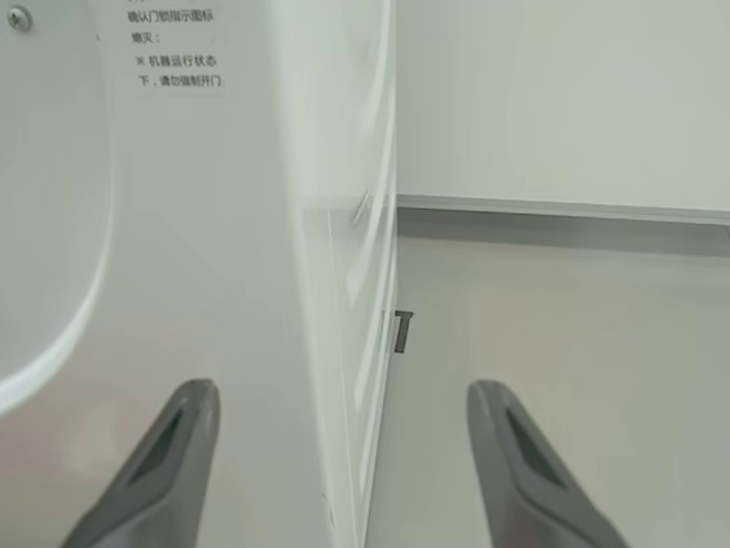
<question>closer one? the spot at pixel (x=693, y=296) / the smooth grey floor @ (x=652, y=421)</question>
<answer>the smooth grey floor @ (x=652, y=421)</answer>
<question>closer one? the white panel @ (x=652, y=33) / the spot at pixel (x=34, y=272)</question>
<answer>the spot at pixel (x=34, y=272)</answer>
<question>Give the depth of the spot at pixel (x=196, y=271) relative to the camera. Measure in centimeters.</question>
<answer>approximately 24.5cm</answer>
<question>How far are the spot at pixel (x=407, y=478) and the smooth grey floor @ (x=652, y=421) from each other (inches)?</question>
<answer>approximately 9.9in</answer>
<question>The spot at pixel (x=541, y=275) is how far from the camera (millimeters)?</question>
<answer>approximately 826mm</answer>
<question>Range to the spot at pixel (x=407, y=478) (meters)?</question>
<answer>approximately 0.565m</answer>
